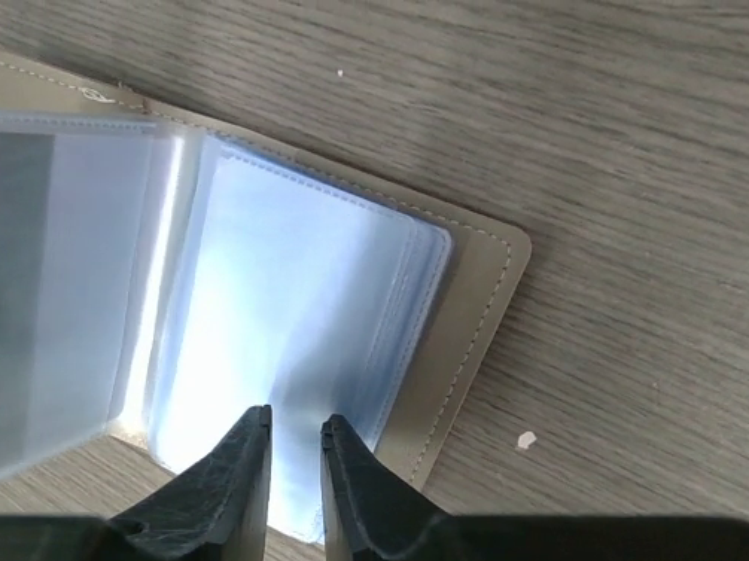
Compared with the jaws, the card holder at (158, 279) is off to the left.
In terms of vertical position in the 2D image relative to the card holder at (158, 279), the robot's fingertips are further down.
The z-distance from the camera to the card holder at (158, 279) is 16 centimetres.
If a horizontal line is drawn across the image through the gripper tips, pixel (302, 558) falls below it.
